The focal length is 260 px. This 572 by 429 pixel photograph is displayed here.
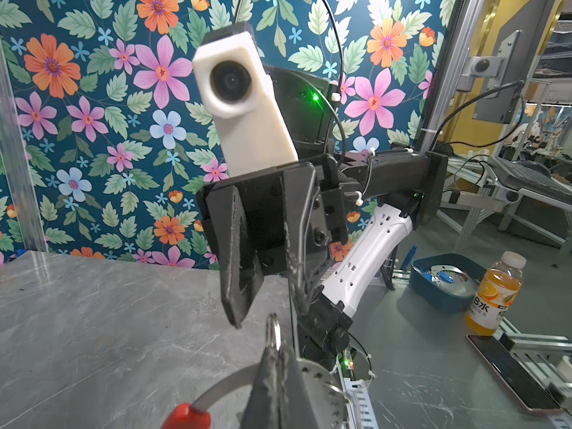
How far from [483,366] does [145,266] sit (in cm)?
82.8

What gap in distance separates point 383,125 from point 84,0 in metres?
0.714

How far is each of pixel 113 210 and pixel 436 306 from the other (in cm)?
91.5

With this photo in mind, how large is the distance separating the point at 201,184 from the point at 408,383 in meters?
0.630

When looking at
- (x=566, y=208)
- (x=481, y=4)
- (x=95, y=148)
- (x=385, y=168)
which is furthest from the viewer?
(x=95, y=148)

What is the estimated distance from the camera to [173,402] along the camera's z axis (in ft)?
1.386

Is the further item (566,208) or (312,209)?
(566,208)

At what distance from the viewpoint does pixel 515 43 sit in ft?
1.704

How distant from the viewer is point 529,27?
0.483 metres

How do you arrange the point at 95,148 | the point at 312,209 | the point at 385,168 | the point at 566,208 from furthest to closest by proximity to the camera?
the point at 95,148 → the point at 566,208 → the point at 385,168 → the point at 312,209

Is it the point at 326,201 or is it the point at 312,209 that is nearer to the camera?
the point at 312,209

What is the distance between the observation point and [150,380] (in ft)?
1.461

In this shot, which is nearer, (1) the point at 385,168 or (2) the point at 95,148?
(1) the point at 385,168

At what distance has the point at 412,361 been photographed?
559 millimetres

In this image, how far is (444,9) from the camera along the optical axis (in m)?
0.569

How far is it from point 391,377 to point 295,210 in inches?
20.56

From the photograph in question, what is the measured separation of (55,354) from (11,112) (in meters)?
0.541

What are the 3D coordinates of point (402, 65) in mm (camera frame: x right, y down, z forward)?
(270, -324, 610)

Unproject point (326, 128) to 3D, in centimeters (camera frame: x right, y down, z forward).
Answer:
(3.8, -7.7, 25.1)

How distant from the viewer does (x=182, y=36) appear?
57.1 centimetres

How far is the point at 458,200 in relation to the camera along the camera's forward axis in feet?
2.310

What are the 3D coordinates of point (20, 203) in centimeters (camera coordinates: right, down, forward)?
(-69.6, -2.8, 66.9)

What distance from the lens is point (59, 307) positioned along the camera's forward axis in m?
0.545
